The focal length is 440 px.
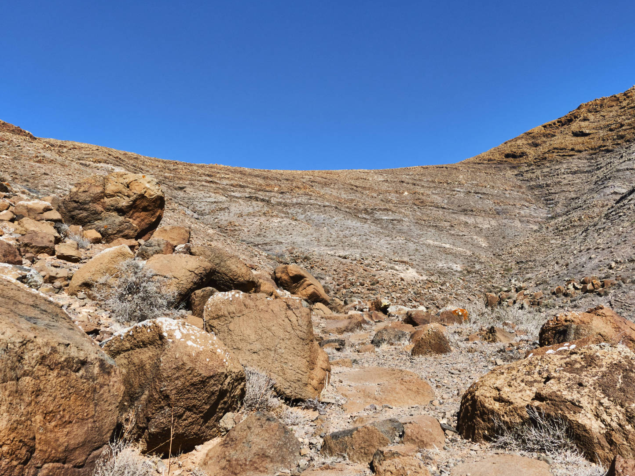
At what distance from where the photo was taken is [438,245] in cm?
1963

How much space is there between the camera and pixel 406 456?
8.90ft

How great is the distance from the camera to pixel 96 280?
575 cm

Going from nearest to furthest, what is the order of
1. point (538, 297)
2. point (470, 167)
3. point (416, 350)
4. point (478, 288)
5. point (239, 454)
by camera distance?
point (239, 454), point (416, 350), point (538, 297), point (478, 288), point (470, 167)

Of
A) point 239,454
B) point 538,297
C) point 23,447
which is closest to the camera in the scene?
point 23,447

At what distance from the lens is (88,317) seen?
4.92 metres

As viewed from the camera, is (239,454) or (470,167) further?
(470,167)

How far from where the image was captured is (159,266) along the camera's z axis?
239 inches

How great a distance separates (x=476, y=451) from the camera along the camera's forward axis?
2.97 m

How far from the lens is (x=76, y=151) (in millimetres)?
22580

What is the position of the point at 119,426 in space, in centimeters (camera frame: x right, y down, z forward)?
(-131, 126, 302)

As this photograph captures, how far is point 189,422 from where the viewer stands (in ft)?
10.4

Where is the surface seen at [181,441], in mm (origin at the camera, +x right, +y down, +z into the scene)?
(-956, 1454, 3187)

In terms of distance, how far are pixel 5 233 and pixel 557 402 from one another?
7.29 meters

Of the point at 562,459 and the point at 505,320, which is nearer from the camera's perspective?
the point at 562,459

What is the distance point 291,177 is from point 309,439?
26129mm

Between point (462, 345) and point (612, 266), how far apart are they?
7249 mm

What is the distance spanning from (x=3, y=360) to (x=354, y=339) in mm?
6559

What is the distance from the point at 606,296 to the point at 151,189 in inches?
406

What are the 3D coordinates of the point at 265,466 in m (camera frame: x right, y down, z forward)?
(-0.36, 1.61, 3.11)

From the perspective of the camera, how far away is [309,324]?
498 cm

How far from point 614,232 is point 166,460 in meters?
15.8

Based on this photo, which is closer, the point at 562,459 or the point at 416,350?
the point at 562,459
